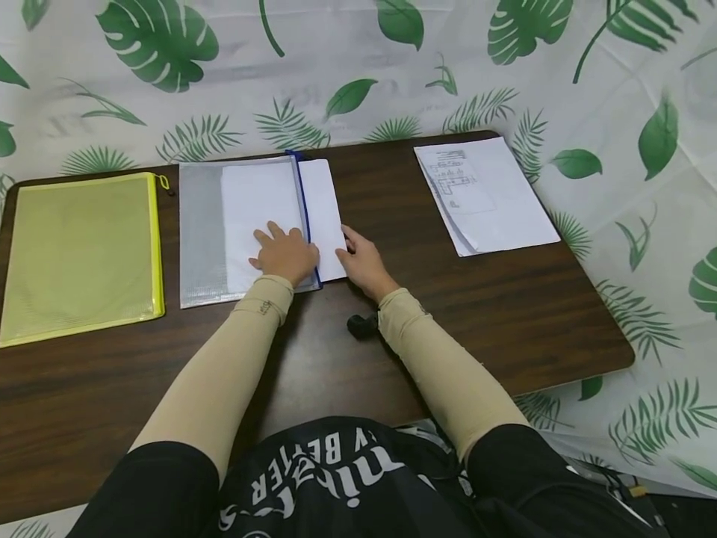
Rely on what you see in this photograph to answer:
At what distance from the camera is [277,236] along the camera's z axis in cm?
60.2

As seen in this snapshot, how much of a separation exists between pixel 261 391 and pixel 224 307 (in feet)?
0.52

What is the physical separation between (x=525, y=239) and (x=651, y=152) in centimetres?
23.5

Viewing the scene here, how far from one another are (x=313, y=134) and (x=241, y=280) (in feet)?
1.21

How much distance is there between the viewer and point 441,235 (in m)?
0.70

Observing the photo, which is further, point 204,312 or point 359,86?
point 359,86

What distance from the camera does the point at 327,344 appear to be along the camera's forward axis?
1.886 feet

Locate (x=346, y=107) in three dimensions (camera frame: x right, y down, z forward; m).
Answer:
(-0.024, -0.345, 0.689)

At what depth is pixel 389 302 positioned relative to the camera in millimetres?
523

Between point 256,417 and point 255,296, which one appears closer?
point 255,296

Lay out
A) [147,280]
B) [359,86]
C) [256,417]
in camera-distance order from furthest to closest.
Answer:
[359,86] → [147,280] → [256,417]

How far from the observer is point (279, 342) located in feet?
1.89

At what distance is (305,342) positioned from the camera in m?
0.57

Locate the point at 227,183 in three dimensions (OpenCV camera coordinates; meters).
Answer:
(-0.256, -0.184, 0.686)

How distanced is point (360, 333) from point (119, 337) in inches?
14.75

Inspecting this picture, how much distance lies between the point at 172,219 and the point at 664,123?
778 mm

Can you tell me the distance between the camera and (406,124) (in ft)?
2.54

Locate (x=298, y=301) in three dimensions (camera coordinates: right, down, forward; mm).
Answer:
(-103, 61, 608)

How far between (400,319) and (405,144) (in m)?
0.49

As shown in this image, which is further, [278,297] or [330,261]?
[330,261]

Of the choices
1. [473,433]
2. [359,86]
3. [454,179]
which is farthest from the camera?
[454,179]

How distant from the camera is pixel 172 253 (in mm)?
607

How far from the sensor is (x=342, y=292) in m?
0.62
